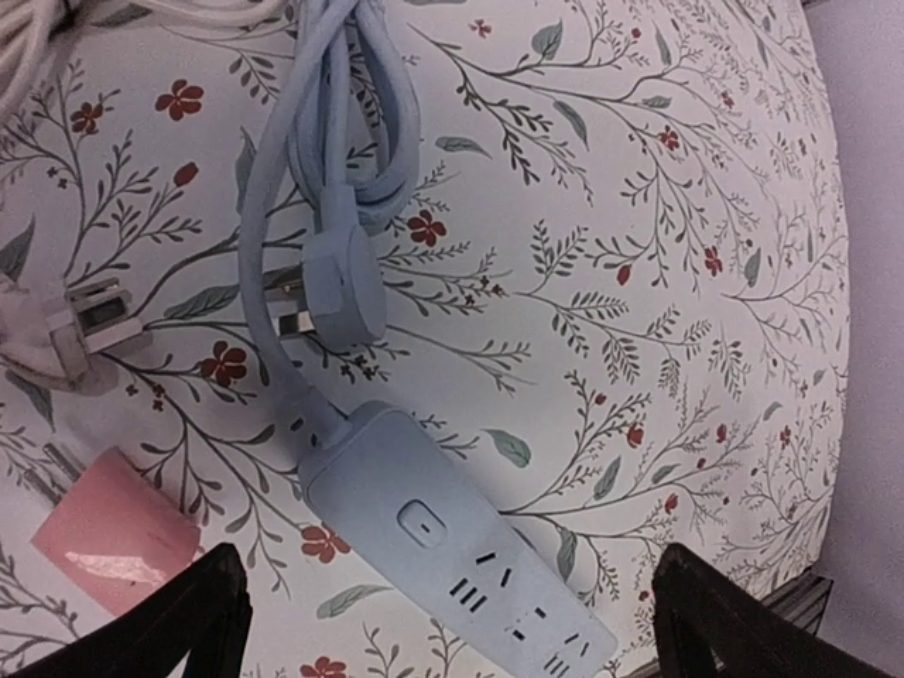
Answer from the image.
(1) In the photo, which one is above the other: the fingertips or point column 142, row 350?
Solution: Point column 142, row 350
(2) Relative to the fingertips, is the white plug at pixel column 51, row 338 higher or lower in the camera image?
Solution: Higher
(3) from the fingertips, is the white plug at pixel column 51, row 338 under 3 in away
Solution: No
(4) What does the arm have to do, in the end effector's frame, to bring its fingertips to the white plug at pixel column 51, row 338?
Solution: Left by 4.2 in, up by 1.7 in and forward by 1.0 in
